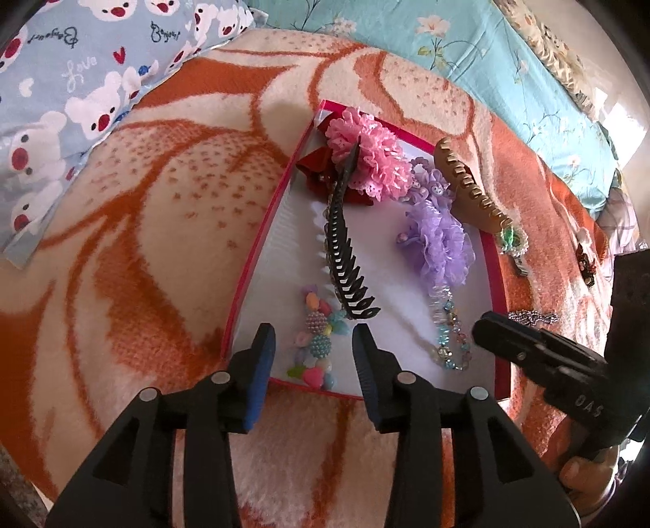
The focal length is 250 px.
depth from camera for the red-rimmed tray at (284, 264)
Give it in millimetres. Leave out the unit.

161

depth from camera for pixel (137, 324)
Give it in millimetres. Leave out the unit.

115

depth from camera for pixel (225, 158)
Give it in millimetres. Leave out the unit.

199

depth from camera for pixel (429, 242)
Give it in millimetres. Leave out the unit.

172

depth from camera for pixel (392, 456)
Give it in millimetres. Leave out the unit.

118

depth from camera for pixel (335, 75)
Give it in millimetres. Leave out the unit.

304

